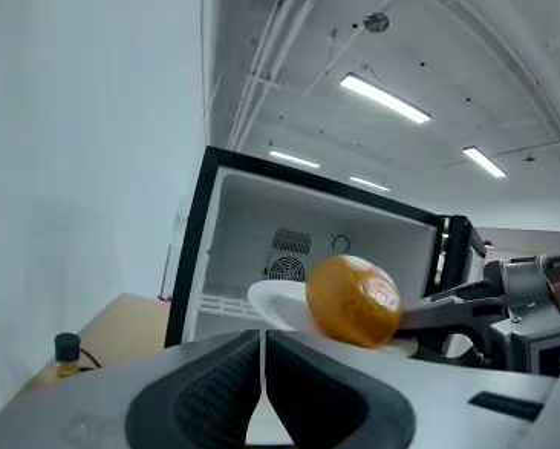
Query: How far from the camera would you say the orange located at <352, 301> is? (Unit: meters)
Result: 0.147 m
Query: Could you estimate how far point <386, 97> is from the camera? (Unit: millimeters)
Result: 2163 mm
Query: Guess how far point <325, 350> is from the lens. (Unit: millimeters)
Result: 88 mm
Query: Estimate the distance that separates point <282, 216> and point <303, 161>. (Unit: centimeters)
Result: 500.4 cm
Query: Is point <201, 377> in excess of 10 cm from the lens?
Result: nope
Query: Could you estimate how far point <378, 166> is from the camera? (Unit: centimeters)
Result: 518.0 cm
